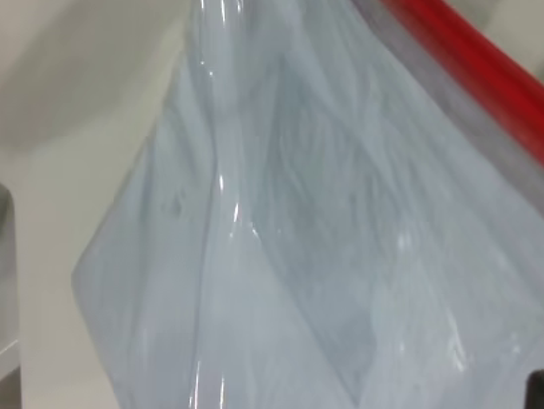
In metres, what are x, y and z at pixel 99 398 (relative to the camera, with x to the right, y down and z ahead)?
(-0.076, 0.086, 0.360)

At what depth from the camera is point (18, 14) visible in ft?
1.933

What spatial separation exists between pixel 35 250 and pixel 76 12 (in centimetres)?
17.0

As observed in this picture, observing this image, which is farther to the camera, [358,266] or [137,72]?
[137,72]

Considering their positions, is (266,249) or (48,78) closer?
(266,249)

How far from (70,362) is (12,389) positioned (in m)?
0.737

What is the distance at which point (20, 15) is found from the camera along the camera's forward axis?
0.585 metres

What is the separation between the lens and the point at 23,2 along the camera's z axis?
1.940ft

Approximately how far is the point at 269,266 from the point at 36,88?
27.3cm

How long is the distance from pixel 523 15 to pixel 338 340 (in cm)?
13.2

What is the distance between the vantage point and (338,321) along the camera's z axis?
0.945 ft

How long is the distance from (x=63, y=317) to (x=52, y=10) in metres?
0.244

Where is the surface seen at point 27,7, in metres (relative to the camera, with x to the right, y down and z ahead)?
(-0.173, -0.140, 0.583)

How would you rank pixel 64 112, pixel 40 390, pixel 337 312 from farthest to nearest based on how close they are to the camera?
1. pixel 64 112
2. pixel 40 390
3. pixel 337 312

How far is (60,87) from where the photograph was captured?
0.504 meters

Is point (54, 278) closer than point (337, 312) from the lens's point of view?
No

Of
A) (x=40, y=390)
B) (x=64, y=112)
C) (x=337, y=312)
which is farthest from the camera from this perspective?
(x=64, y=112)

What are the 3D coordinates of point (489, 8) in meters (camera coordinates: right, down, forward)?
(0.080, -0.072, 0.298)

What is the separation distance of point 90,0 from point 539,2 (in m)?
0.322

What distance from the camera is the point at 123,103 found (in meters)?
0.445

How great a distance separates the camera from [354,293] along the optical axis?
0.288m

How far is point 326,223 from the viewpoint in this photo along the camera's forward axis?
1.018 feet

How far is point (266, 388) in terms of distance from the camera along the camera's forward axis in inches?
11.59
